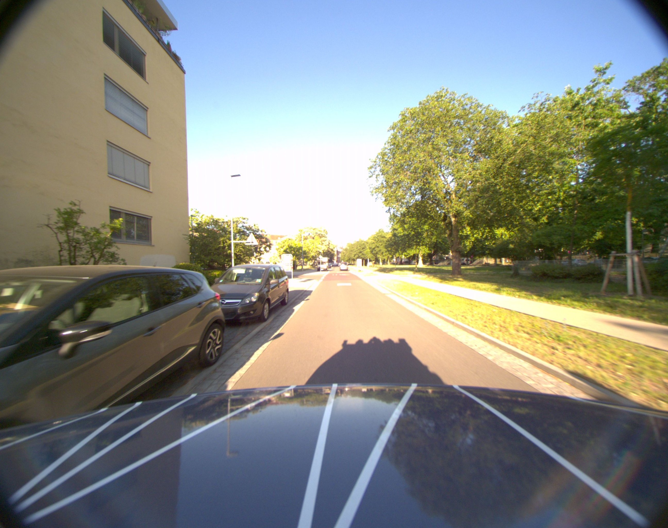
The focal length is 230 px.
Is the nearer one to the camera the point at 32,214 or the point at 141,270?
the point at 32,214

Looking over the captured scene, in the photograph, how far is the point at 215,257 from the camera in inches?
549

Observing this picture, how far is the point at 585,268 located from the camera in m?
10.6

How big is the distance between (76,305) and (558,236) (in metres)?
32.3

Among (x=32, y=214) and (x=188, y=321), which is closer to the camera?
(x=188, y=321)

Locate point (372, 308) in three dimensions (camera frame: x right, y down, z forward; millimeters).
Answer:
(1380, 1590, 8825)

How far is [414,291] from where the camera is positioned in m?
13.1

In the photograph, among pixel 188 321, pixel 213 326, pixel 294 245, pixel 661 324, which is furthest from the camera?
pixel 294 245

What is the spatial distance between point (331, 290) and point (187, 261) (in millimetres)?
9162

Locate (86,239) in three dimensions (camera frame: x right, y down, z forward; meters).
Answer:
(-8.38, -0.91, 7.90)

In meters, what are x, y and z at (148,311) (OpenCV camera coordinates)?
(-2.11, 0.50, 2.65)

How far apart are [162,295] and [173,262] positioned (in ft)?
41.9

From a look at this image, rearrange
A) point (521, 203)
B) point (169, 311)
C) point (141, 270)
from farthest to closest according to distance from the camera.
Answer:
1. point (521, 203)
2. point (141, 270)
3. point (169, 311)

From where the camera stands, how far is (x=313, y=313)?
8043 mm

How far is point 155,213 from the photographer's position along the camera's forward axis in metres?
12.3

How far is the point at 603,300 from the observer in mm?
7225

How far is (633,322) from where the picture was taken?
549 cm

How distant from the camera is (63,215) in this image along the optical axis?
303 inches

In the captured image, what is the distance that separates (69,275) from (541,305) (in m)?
16.5

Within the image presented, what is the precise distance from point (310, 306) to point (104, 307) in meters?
6.67

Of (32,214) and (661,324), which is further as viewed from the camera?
(32,214)

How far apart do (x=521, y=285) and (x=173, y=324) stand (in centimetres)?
1487

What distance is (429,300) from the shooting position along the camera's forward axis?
32.7ft
